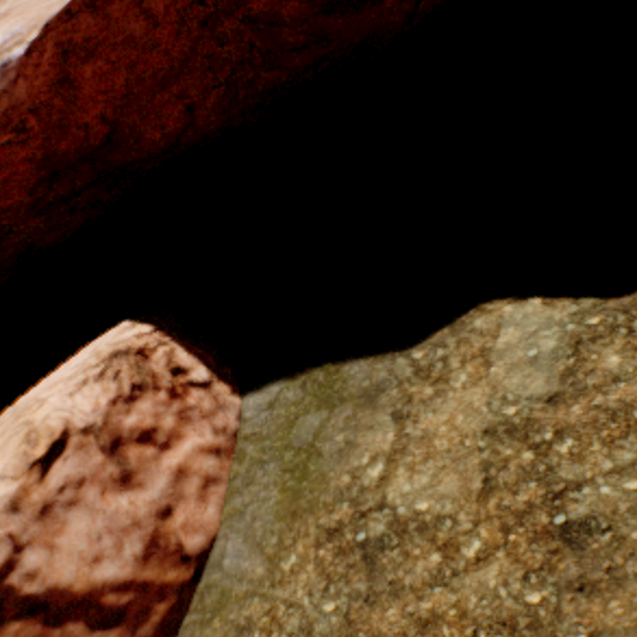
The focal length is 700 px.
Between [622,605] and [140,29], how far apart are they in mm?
15759

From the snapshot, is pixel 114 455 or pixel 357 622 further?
pixel 114 455

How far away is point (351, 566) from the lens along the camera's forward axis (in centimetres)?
1118

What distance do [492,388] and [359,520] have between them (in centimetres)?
318

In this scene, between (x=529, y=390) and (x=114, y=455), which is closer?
(x=529, y=390)

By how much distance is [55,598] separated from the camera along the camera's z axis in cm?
1139

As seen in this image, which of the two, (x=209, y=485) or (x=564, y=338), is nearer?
(x=564, y=338)

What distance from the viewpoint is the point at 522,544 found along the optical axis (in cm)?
1029

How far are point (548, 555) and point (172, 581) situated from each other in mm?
6271

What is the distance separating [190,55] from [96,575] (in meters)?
13.1

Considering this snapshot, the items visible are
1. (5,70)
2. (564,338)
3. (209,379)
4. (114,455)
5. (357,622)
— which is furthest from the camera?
(5,70)

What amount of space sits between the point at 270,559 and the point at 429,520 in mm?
2831

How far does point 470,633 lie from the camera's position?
32.2ft

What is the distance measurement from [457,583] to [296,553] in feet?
9.13

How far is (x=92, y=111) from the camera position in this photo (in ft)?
58.8

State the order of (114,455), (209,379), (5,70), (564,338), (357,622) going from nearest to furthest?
(357,622) → (564,338) → (114,455) → (209,379) → (5,70)

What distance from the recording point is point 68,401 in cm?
1360

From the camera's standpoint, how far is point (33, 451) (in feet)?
42.1

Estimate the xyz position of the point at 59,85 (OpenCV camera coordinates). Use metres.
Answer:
(-6.50, -5.81, 16.98)

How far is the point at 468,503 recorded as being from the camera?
1101cm

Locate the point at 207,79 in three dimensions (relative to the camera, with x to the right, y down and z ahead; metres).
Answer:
(-3.14, -6.65, 19.15)

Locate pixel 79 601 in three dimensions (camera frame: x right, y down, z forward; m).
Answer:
(-4.03, 4.73, 11.49)

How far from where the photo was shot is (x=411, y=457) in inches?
469
